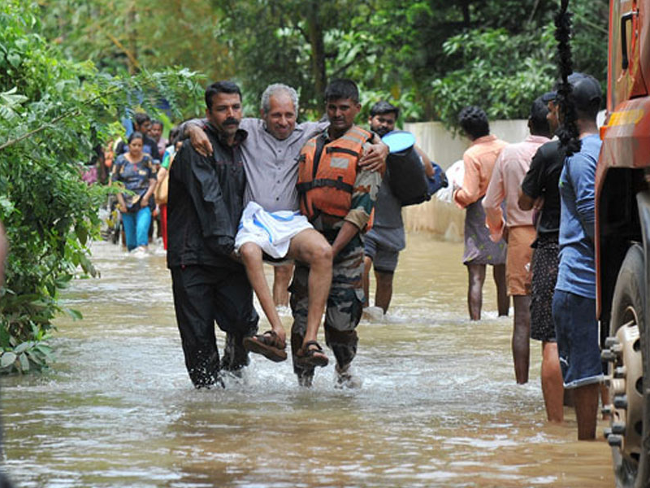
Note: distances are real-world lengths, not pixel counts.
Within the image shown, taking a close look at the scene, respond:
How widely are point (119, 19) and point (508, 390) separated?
52.1m

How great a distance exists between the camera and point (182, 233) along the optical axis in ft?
55.1

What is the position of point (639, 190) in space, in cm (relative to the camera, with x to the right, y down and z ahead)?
(128, -22, 1169)

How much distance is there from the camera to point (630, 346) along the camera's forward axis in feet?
35.4

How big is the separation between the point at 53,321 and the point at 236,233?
751 cm

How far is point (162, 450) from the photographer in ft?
44.1

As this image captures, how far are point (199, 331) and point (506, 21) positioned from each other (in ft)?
99.4

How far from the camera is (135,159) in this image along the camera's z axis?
38363mm

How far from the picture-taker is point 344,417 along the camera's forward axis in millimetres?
15267

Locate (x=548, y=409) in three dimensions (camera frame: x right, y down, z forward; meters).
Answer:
(1.15, 0.85, 14.78)

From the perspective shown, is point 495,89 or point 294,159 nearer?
point 294,159

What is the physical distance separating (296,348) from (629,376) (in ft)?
22.0

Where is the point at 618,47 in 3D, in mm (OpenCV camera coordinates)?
(1238, -827, 12056)

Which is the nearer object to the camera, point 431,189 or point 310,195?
point 310,195

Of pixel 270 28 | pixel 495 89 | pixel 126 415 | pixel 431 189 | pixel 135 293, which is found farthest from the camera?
pixel 270 28

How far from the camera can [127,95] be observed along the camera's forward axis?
17.2 m

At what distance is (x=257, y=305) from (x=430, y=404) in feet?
35.0

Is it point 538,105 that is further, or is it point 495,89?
point 495,89

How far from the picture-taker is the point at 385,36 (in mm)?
48482

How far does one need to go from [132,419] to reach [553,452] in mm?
2734

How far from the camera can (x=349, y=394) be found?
55.8ft

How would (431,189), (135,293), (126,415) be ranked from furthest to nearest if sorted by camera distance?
(135,293) → (431,189) → (126,415)

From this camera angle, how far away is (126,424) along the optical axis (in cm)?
1483
